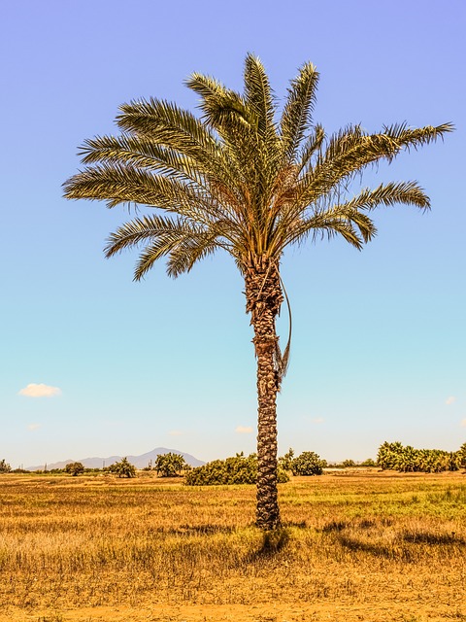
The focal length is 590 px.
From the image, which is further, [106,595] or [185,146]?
[185,146]

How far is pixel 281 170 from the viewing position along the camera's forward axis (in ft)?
53.2

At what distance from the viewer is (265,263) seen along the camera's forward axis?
1655cm

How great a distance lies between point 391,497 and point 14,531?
61.2ft

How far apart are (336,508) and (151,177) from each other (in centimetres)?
1471

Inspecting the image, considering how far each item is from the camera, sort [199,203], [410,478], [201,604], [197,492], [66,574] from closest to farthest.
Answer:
[201,604] → [66,574] → [199,203] → [197,492] → [410,478]

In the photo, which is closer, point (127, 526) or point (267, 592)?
point (267, 592)

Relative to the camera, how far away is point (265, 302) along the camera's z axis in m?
16.5

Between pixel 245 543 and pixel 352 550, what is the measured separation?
255 centimetres

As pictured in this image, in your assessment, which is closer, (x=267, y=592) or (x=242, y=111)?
(x=267, y=592)

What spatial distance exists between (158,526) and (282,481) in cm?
3164

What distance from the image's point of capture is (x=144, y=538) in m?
14.7

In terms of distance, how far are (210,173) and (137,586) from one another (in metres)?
10.4

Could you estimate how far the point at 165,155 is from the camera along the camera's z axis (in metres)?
16.1

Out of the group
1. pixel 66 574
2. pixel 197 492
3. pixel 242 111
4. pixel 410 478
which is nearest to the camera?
pixel 66 574

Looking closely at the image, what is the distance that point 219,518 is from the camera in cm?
1956

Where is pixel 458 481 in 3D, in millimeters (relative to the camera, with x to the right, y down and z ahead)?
(16304, 12307, 42875)

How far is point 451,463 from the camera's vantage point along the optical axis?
57750 millimetres

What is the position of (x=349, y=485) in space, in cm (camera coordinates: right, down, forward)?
(804, 1198, 4081)

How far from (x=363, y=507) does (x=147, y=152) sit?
1610 cm

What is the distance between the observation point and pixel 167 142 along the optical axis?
15.9 metres

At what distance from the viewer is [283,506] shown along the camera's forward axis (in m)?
24.4

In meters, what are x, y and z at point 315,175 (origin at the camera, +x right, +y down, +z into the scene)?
(2.19, -3.61, 15.82)
